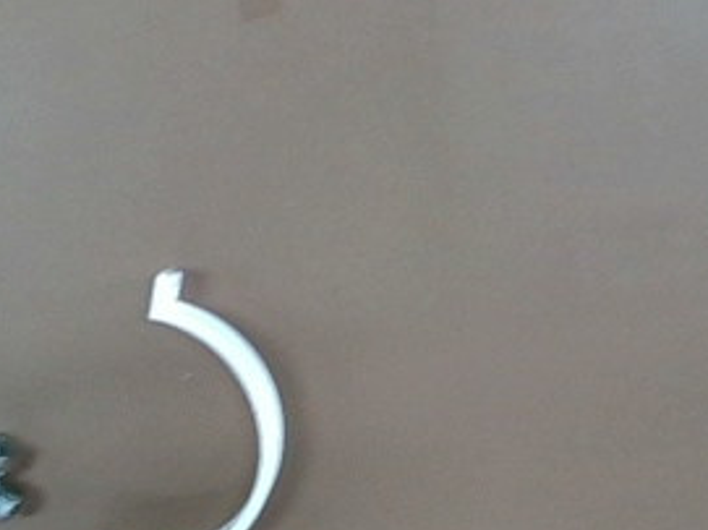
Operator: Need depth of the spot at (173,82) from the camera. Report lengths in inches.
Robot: 22.5
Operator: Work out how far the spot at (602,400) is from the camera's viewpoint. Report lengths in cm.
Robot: 57.5
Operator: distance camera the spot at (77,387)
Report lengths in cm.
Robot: 60.2
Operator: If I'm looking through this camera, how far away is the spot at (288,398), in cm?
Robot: 59.1
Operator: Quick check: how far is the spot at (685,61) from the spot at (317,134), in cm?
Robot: 20.7
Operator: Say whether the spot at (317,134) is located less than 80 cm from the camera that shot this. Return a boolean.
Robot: True
